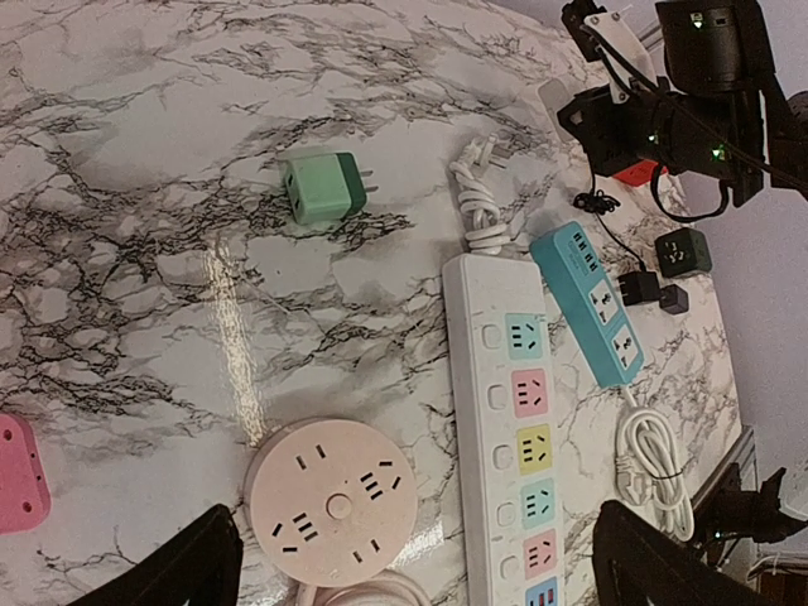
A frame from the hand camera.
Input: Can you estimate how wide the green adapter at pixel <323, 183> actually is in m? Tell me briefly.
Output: 0.050 m or so.
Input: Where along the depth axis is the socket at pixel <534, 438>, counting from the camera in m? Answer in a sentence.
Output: That's 0.292 m.
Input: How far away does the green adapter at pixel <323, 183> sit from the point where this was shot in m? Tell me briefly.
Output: Close to 0.261 m.
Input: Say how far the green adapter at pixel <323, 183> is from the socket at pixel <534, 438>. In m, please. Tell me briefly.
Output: About 0.229 m, straight-line.
